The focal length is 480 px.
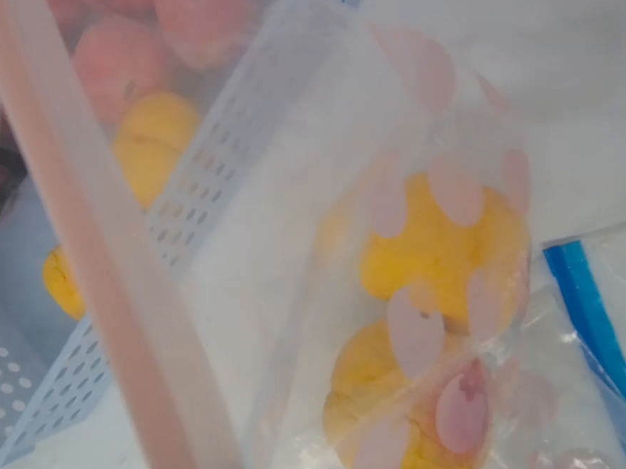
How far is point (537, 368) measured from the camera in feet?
0.81

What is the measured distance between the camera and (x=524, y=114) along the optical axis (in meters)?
0.26

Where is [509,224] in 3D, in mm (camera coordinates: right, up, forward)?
(91, 4, 250)

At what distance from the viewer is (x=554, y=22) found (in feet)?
0.85

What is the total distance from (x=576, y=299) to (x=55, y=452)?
1.078 feet

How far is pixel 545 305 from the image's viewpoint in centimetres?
24.8

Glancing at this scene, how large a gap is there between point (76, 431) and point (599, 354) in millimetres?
308

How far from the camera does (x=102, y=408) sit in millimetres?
302

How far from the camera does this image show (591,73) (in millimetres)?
253

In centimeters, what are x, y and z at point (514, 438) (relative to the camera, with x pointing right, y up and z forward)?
(9.1, -8.9, 24.5)

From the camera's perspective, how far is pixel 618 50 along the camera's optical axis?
0.25 meters

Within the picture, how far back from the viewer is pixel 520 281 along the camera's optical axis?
0.814ft

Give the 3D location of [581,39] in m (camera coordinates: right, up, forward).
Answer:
(0.124, 0.087, 0.255)

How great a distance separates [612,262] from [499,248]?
4.7 centimetres

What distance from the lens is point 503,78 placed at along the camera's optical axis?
261mm

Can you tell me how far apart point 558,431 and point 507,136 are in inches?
5.18
